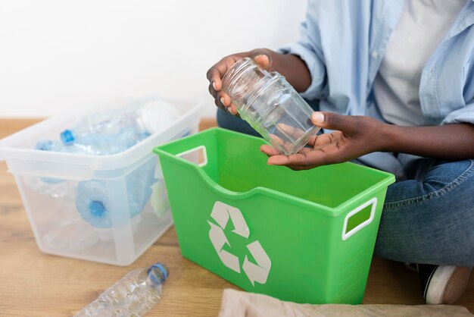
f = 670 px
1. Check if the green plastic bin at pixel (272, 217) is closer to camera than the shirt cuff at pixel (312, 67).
Yes
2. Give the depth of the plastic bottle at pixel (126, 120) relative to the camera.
About 51.0 inches
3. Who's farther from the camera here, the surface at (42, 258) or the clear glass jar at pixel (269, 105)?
The surface at (42, 258)
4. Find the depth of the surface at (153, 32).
About 58.6 inches
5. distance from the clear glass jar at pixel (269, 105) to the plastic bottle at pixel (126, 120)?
About 16.5 inches
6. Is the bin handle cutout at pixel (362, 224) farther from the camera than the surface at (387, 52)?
No
